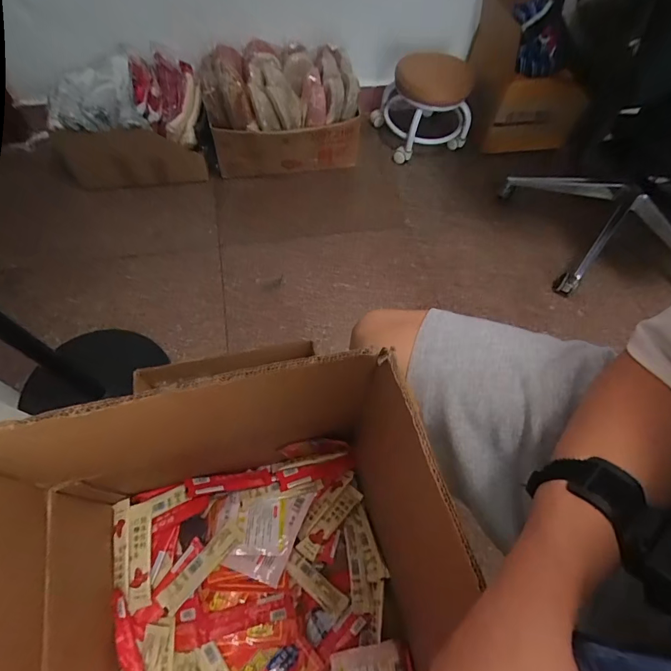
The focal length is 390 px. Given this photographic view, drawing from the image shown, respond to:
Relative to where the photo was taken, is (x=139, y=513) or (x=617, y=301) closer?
(x=139, y=513)

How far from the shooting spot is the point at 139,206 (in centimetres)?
129.5

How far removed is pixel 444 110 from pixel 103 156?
1167 mm

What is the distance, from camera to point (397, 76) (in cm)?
149.0

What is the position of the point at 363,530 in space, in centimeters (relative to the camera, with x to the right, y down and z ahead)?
(4.6, 31.6, 63.5)

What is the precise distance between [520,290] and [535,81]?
0.723m

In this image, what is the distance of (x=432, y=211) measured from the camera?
4.678 feet

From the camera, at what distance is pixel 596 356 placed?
0.405 metres

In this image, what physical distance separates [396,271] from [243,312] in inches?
18.90

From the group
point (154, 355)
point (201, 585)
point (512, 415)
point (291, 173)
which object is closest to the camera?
point (512, 415)

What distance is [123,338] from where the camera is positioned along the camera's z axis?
1027mm

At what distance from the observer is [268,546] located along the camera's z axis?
1.963 feet

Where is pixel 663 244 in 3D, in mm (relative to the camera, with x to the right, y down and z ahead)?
(1026, -284, 1225)

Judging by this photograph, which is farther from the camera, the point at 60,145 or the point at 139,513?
the point at 60,145

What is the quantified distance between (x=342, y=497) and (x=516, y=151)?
5.154 feet

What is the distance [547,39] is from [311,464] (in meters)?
1.511

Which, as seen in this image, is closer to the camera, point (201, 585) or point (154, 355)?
point (201, 585)

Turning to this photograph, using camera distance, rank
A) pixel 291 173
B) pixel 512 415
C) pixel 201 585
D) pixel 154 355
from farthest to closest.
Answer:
pixel 291 173
pixel 154 355
pixel 201 585
pixel 512 415

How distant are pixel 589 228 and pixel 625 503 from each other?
127.6 cm

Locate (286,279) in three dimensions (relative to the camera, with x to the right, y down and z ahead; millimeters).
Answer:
(-146, -170, 1186)

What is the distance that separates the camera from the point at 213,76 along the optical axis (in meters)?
1.159

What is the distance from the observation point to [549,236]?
1.328 m

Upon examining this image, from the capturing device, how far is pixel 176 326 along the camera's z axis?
1.072m
